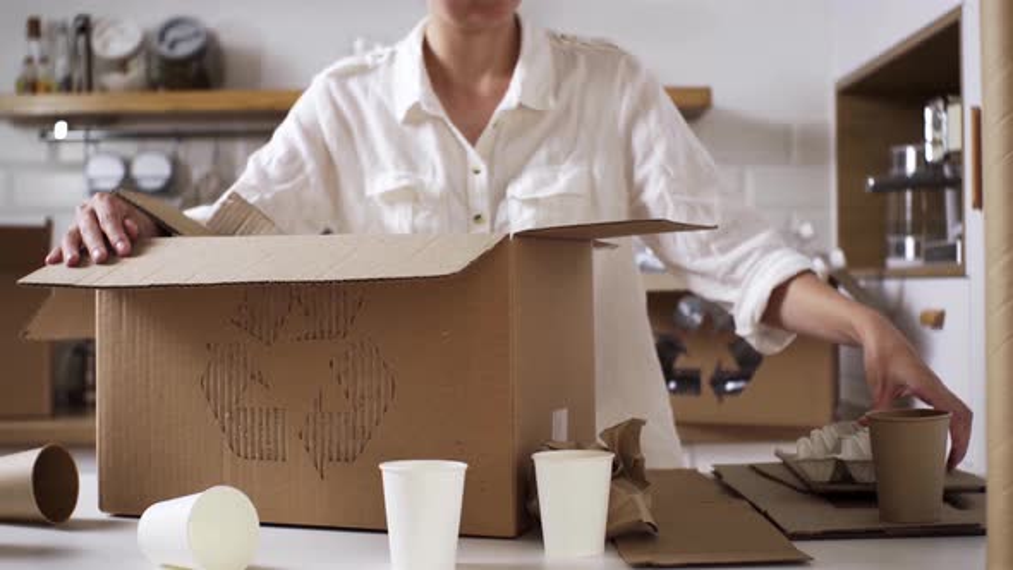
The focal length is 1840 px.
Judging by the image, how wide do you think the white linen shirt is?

around 48 cm

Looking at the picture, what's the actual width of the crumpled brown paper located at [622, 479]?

around 10 cm

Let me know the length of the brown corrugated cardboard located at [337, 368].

around 43 cm

